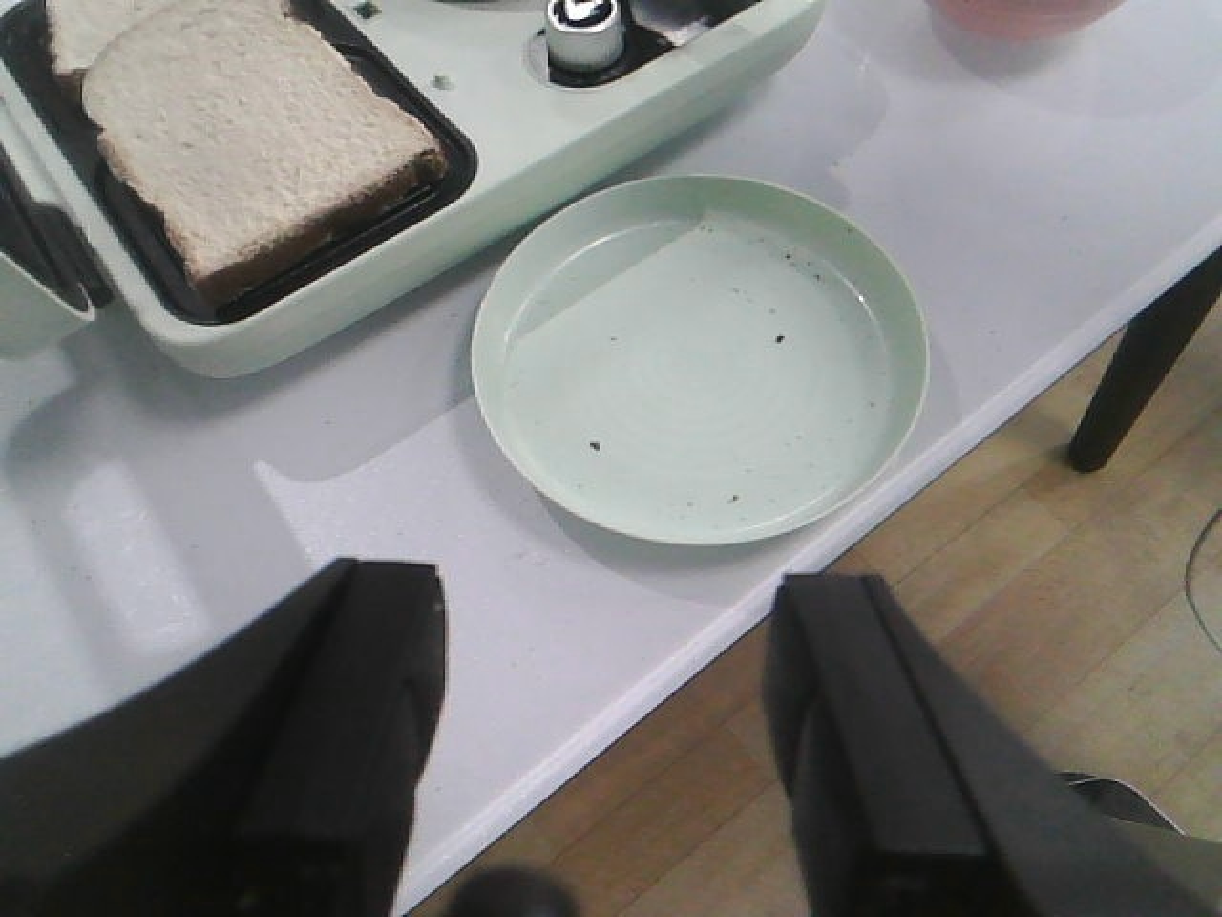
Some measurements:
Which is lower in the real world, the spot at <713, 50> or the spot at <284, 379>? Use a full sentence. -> The one that's lower is the spot at <284, 379>.
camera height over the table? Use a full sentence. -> The camera is 33.2 centimetres above the table.
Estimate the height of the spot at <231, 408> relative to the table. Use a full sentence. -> The spot at <231, 408> is 0.0 centimetres above the table.
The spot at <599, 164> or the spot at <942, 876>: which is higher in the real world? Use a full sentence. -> Of the spot at <599, 164> and the spot at <942, 876>, the spot at <942, 876> is higher.
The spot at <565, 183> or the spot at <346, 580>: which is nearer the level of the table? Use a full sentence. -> The one that's lower is the spot at <565, 183>.
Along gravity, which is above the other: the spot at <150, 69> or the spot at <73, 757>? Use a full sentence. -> Of the spot at <150, 69> and the spot at <73, 757>, the spot at <73, 757> is higher.
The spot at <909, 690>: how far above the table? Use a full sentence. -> Relative to the table, the height of the spot at <909, 690> is 24.1 centimetres.
